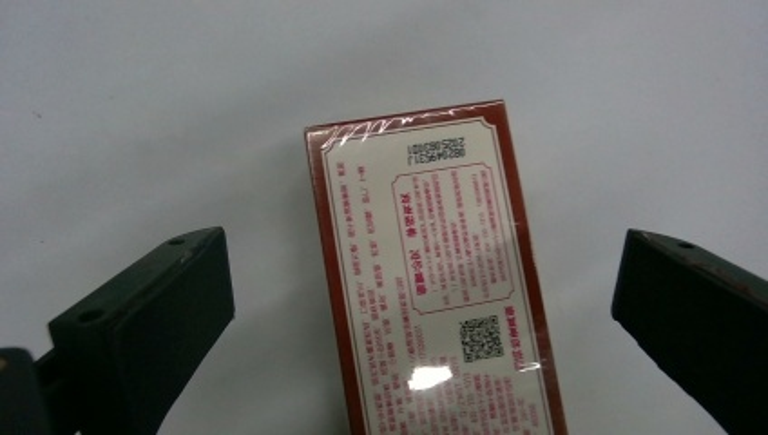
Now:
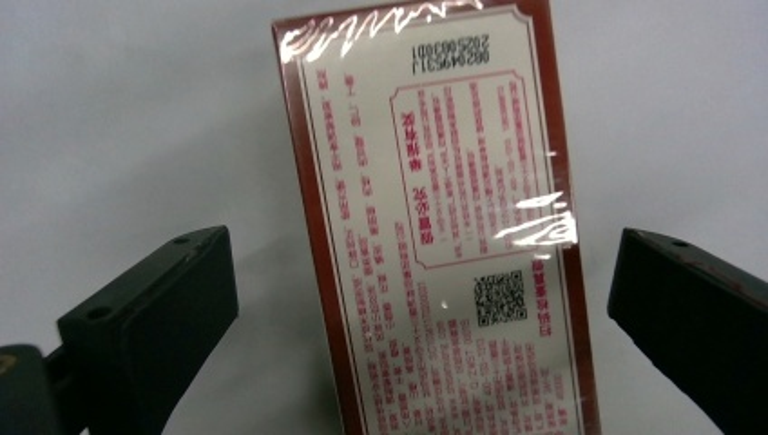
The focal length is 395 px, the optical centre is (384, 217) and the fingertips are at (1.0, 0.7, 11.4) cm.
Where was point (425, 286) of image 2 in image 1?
[420, 329]
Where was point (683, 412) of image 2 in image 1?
out of view
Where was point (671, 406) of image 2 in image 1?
out of view
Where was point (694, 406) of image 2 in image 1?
out of view
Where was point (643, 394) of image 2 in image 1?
[614, 431]
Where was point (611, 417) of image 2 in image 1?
out of view
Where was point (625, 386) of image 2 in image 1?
[598, 424]
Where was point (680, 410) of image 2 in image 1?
out of view
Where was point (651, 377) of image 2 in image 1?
[619, 415]
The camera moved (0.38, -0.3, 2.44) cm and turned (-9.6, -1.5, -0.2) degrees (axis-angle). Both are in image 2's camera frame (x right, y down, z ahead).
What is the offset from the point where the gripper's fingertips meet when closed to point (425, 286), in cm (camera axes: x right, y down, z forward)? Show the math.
Same point in image 1: (420, 329)
Lens distortion: small
Corrected for the turn = (420, 329) rotated by (9.6, 1.5, 0.2) degrees = (429, 260)
Shift in y = 260 - 286 = -26 px
Pixels from centre = 260 - 217 = 43 px
Depth = (focal length * move down - pixels from centre * move ahead) / shift = (395 * (-0.3) - 43 * 2.44) / (-26) = (-118.5 - 104.92) / (-26) = -223.42 / (-26) = 8.6 cm
Right of the camera = (x - centre x) * depth / focal length = (425 - 384) * 8.6 / 395 = 0.9 cm
Down from the camera = (y - centre y) * depth / focal length = (286 - 217) * 8.6 / 395 = 1.5 cm
From the fingertips = (right, down, depth) - fingertips = (0.9, 1.5, 8.6) - (1.0, 0.7, 11.4) = (-0.1, 0.8, -2.8) cm
Is that point where the fingertips would close? maybe
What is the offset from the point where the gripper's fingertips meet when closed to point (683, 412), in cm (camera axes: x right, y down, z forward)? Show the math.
Same point in image 1: out of view, so can't triangulate
Depth by eye ≈ 12.0 cm
Right of the camera = (x - centre x) * depth / focal length = (683 - 384) * 12.0 / 395 = 9.1 cm
Down from the camera = (y - centre y) * depth / focal length = (412 - 217) * 12.0 / 395 = 5.9 cm
From the fingertips = (right, down, depth) - fingertips = (9.1, 5.9, 12.0) - (1.0, 0.7, 11.4) = (8.1, 5.2, 0.6) cm
Is that point where the fingertips would close? no
